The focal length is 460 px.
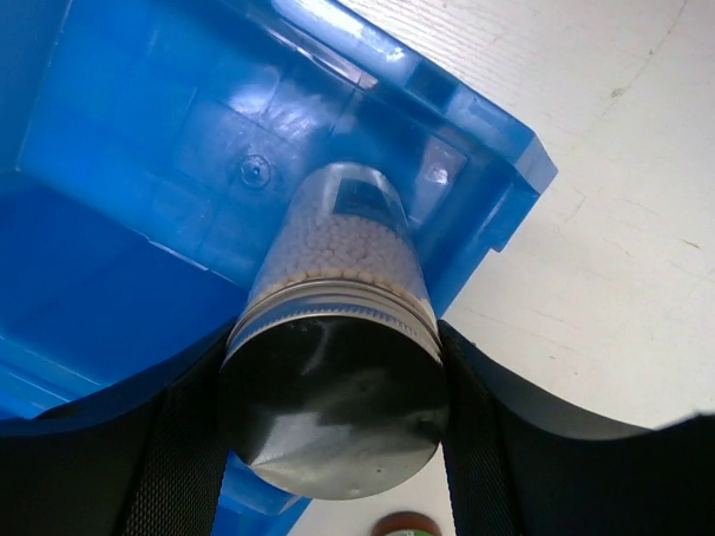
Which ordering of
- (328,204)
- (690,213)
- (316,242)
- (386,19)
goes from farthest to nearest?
(690,213)
(386,19)
(328,204)
(316,242)

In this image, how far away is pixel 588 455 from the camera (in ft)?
0.154

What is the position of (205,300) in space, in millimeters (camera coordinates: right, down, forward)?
(-78, 17, 238)

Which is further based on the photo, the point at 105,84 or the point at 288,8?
the point at 105,84

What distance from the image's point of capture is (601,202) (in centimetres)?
24.8

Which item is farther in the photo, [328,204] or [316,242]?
[328,204]

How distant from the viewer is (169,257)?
0.826 ft

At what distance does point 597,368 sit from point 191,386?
26.2cm

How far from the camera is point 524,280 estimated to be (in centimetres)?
26.3

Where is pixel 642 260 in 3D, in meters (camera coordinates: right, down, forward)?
(0.161, -0.004, 0.258)

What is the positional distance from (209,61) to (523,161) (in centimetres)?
16.5

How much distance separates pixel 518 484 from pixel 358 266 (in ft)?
0.220

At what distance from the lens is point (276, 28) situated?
8.53 inches

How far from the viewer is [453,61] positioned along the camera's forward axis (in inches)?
8.89

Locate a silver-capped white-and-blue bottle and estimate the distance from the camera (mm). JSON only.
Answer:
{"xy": [336, 252], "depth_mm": 128}

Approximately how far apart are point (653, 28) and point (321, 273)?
21.6 cm

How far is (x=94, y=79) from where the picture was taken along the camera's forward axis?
8.96 inches

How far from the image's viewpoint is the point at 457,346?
11.6 centimetres
